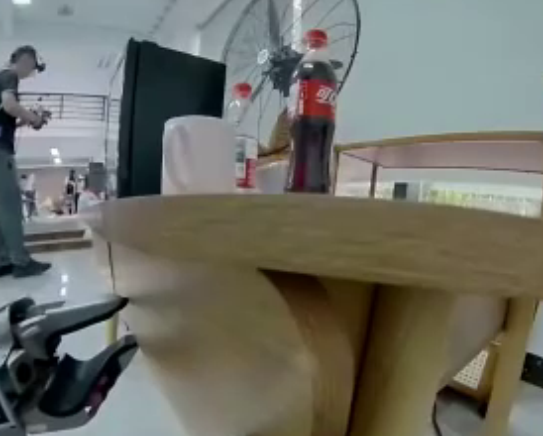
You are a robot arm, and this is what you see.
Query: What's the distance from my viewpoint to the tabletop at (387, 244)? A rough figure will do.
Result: Roughly 6cm from the viewpoint.
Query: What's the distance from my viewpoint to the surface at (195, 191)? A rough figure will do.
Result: Roughly 32cm from the viewpoint.
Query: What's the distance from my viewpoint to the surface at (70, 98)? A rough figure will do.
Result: Roughly 659cm from the viewpoint.
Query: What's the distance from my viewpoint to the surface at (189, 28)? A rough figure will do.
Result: Roughly 330cm from the viewpoint.
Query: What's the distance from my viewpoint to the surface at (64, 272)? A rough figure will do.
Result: Roughly 199cm from the viewpoint.
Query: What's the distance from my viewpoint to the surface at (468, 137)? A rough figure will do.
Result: Roughly 69cm from the viewpoint.
